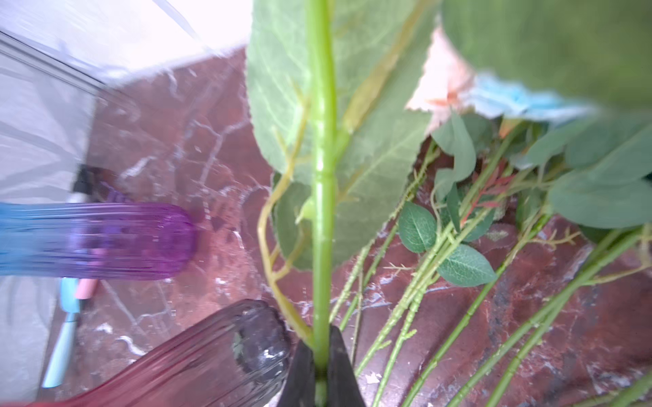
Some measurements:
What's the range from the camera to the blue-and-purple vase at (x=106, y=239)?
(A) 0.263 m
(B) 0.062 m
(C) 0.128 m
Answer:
(A) 0.263 m
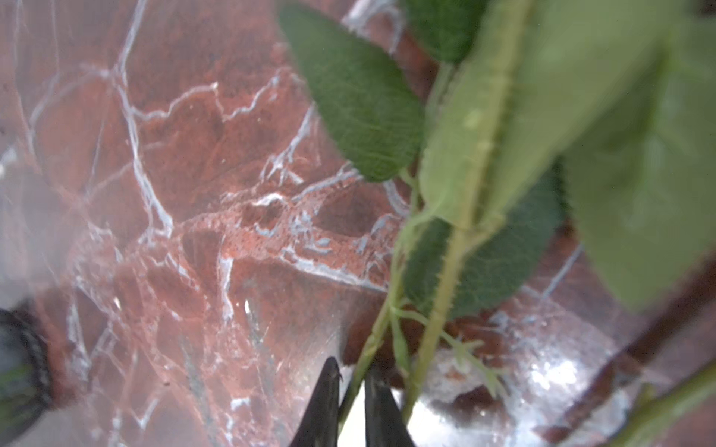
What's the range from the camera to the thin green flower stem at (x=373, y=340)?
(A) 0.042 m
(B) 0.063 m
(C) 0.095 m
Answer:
(C) 0.095 m
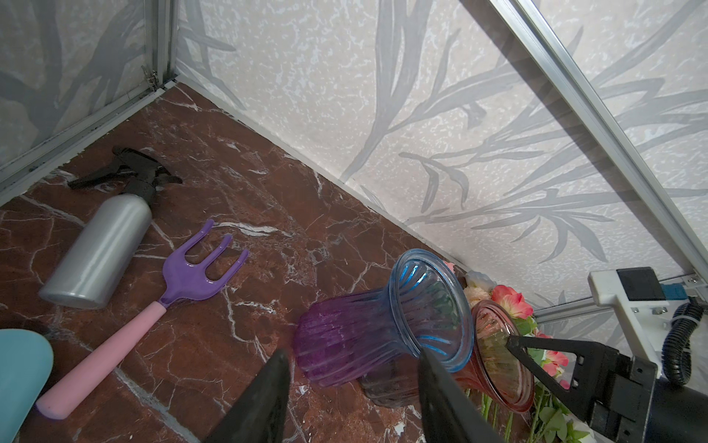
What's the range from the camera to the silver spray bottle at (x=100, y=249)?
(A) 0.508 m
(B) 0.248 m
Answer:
(B) 0.248 m
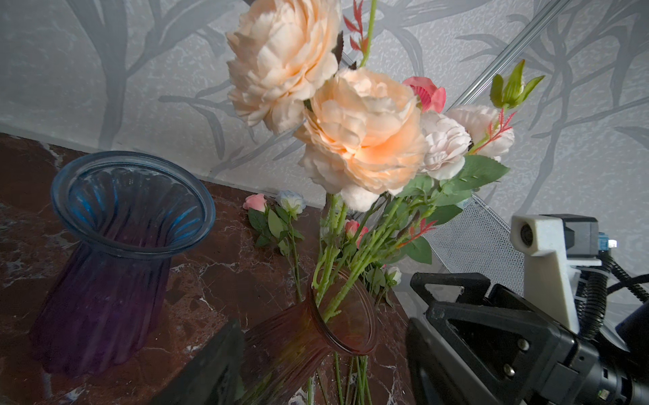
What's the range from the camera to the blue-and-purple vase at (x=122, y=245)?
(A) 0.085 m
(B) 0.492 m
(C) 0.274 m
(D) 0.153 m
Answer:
(D) 0.153 m
